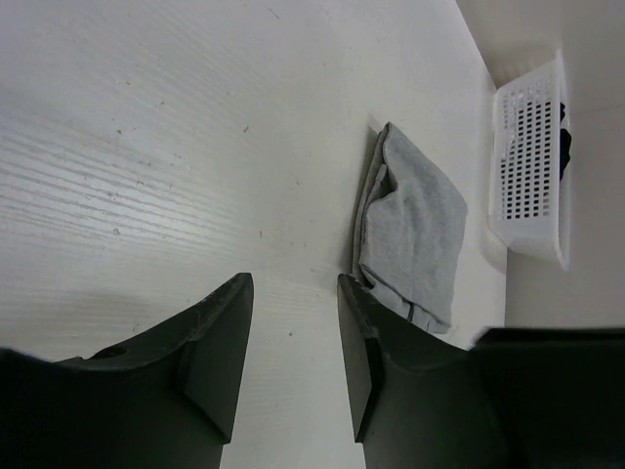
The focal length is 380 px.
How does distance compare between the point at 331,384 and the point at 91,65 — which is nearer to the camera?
the point at 91,65

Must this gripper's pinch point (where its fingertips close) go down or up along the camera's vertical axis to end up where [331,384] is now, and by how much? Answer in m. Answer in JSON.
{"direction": "down", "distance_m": 0.097}

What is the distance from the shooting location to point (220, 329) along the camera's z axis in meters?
0.098

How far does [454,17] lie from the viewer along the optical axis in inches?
21.18

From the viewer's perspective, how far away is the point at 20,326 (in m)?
0.143

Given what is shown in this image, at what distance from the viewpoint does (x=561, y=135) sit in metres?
0.722

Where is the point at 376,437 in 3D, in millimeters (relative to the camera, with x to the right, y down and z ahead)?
(13, 35, 68)

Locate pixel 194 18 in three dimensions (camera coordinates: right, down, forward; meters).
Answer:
(-0.060, -0.120, 0.205)

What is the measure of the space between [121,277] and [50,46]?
10.0 centimetres

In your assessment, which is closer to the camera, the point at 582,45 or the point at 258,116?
the point at 258,116

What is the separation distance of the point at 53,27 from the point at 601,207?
0.902 metres

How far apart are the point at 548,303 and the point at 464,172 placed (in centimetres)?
39.2

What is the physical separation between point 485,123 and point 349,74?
1.434 feet

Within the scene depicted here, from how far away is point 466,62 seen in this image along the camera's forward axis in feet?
1.894

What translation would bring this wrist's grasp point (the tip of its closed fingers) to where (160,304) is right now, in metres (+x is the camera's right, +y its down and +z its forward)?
(-0.067, 0.015, 0.039)

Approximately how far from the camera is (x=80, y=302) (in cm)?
16.0

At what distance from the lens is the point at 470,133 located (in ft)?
1.925

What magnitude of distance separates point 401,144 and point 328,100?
0.097 metres

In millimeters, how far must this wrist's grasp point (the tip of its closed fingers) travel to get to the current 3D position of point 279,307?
109

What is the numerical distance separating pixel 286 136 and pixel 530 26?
1.871 ft

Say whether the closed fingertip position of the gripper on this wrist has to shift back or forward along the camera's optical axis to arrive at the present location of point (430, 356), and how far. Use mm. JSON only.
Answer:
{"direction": "back", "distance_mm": 80}

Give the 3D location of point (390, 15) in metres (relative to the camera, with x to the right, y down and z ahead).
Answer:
(0.086, -0.227, 0.381)

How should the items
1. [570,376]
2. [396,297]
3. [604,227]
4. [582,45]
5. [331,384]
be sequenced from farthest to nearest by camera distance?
[604,227] → [582,45] → [396,297] → [331,384] → [570,376]

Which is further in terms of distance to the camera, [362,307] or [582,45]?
[582,45]

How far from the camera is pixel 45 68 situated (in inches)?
5.94

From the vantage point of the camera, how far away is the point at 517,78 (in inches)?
27.19

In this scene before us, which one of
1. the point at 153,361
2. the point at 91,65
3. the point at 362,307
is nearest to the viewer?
the point at 153,361
